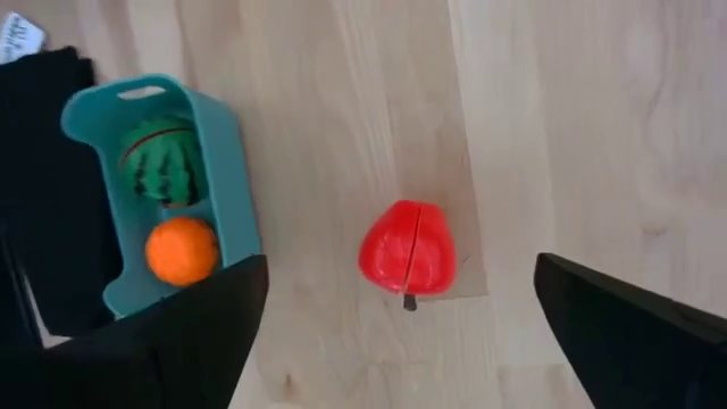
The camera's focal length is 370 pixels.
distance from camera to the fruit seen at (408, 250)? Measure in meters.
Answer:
Around 0.206 meters.
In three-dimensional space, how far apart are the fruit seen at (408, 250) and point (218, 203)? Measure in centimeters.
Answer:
Around 11.9 centimeters.
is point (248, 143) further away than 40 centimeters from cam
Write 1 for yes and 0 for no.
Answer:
0
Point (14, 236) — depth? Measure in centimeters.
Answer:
Around 31.8 centimeters.
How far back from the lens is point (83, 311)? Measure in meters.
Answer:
Around 0.299 meters.
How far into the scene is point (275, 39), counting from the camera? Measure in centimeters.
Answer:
Around 25.3 centimeters.
